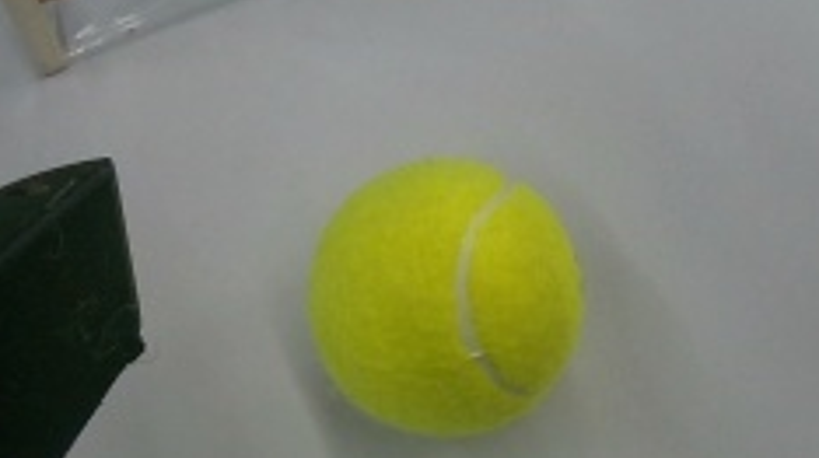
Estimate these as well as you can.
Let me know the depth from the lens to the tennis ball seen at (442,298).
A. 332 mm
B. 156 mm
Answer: B
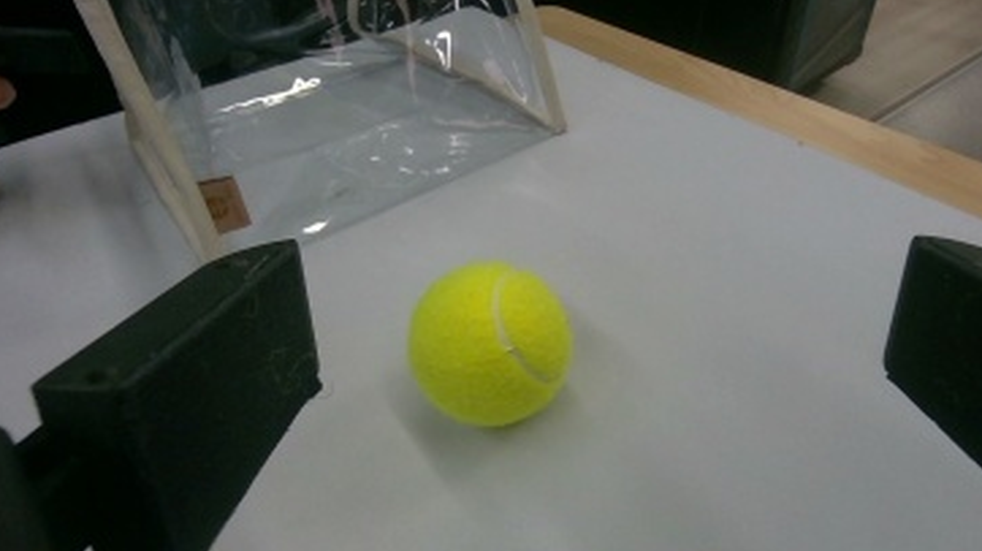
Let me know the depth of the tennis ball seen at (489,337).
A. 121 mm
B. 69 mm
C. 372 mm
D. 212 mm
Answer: D
